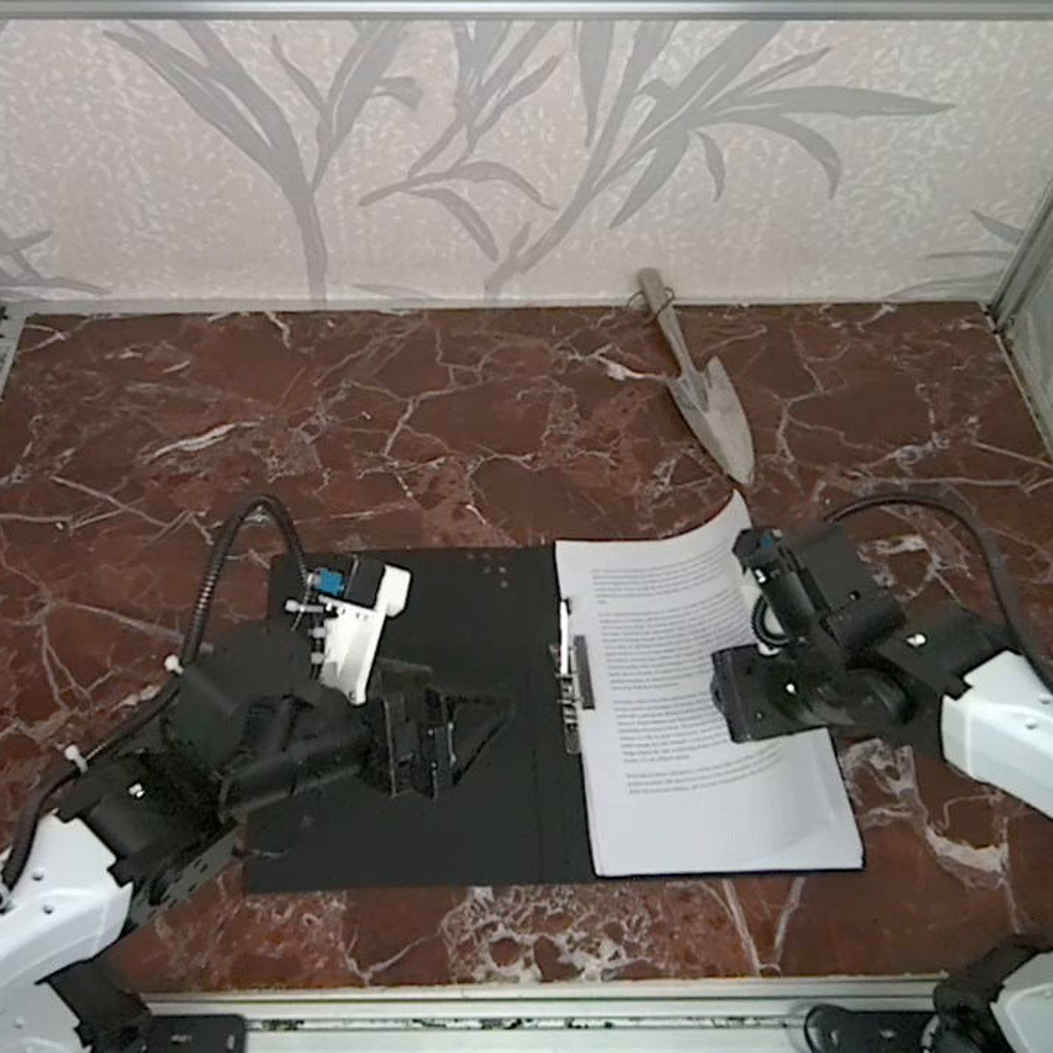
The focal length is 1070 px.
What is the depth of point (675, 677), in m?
0.942
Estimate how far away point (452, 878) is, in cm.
83.9
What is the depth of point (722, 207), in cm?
118.2
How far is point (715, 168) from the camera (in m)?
1.148
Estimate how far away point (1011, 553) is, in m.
1.035
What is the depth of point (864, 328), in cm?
123.0
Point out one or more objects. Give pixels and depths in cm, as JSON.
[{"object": "black folder", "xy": [517, 814], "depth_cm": 87.1}, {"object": "metal garden trowel", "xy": [706, 394], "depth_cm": 115.3}, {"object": "metal lever clip mechanism", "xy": [576, 692], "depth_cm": 92.3}]
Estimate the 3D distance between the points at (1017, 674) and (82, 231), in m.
1.002
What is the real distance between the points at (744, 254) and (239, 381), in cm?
59.2
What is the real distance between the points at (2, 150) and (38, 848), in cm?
77.7
